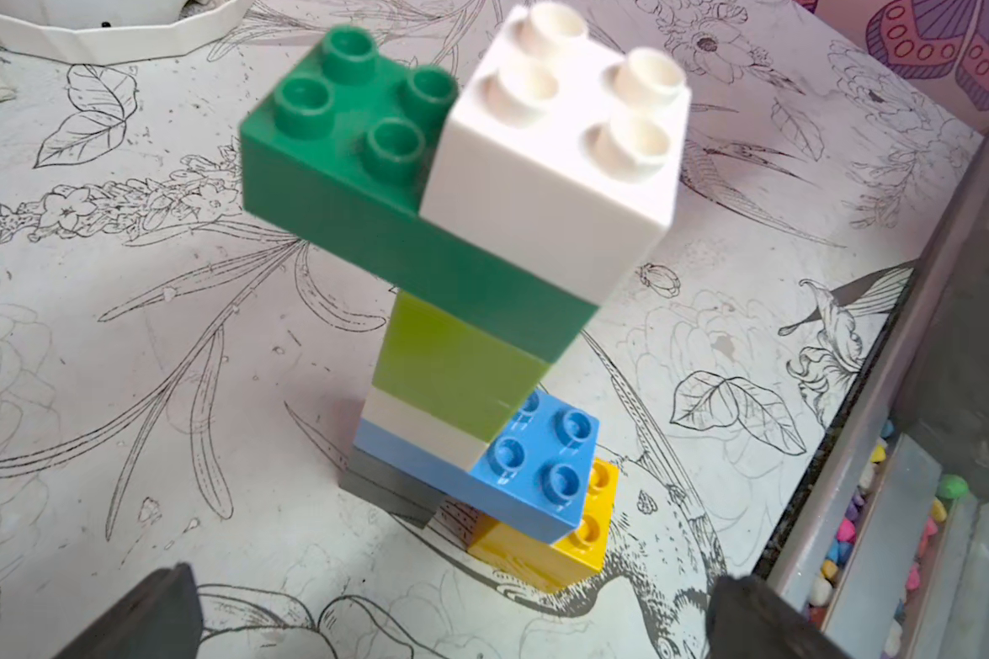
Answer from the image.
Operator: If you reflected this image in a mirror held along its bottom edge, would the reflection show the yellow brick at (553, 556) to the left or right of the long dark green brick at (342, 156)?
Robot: right
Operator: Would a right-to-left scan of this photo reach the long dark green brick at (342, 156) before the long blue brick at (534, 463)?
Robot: no
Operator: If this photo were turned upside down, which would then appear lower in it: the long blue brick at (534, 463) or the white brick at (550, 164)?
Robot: the white brick
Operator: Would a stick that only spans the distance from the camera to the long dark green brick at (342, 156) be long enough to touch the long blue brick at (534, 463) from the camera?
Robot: no
